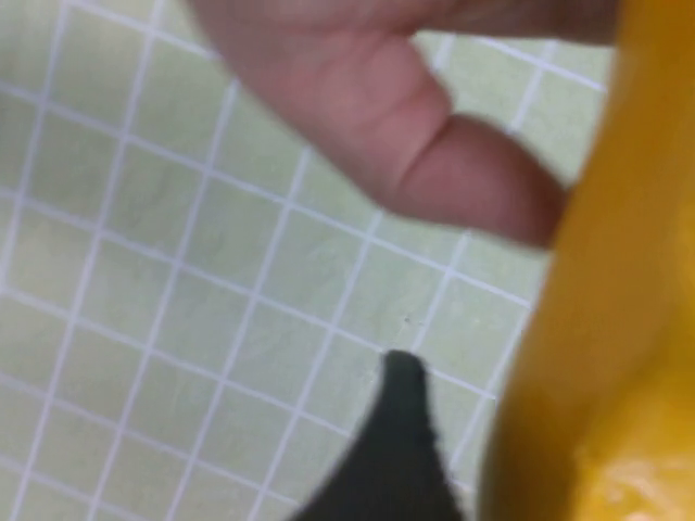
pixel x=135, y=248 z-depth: 31.7 cm
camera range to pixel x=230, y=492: 34.3 cm
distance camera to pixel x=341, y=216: 30.1 cm
